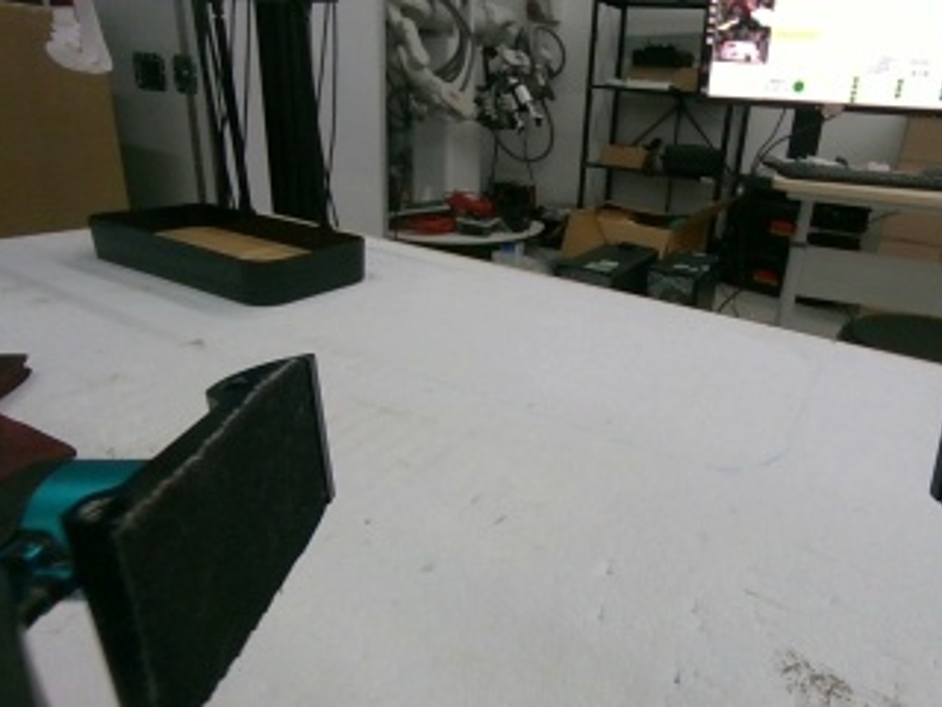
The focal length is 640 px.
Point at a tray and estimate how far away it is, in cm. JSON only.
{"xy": [151, 243], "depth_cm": 43.3}
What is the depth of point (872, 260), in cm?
172.5
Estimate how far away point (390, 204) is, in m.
2.919
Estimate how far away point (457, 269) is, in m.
0.512
